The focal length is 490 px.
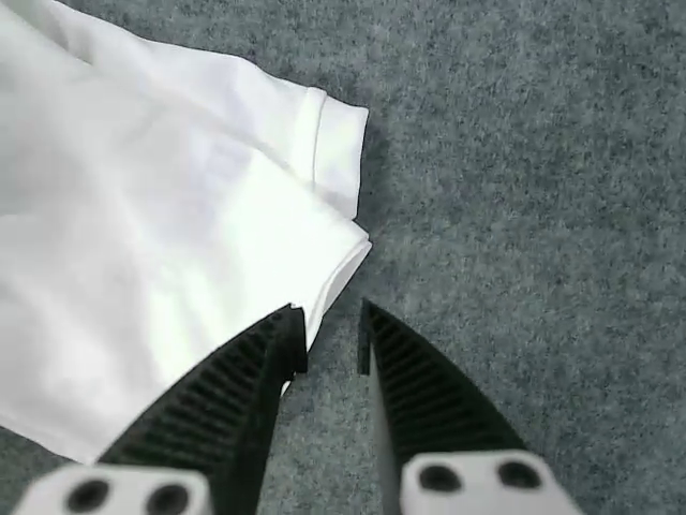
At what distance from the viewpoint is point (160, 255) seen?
0.210 m

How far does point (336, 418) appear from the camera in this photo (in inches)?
9.24

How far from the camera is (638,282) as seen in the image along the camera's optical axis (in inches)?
9.16

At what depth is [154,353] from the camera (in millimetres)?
213

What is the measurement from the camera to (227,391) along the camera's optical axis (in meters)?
0.098

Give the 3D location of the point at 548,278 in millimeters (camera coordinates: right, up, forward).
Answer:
(99, -13, 230)

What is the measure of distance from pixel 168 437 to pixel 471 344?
0.175 m

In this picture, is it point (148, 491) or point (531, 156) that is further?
point (531, 156)

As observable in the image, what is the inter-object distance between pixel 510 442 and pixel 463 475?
14 mm

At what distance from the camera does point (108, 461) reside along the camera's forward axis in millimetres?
79

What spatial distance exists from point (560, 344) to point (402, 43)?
158 millimetres

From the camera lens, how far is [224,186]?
0.207 metres

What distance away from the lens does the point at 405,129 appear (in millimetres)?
218

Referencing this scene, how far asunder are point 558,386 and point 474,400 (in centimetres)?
16.8

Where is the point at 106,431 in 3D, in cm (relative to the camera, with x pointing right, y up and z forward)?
(-10.0, -7.8, 21.2)

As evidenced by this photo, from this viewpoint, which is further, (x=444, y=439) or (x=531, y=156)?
(x=531, y=156)

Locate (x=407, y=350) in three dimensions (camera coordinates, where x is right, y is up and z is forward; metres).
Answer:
(0.016, -0.023, 0.112)

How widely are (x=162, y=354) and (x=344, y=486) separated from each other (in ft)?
0.360

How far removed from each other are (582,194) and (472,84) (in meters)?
0.072

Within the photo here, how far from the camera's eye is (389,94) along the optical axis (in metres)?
0.216

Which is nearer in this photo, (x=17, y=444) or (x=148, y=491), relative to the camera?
(x=148, y=491)
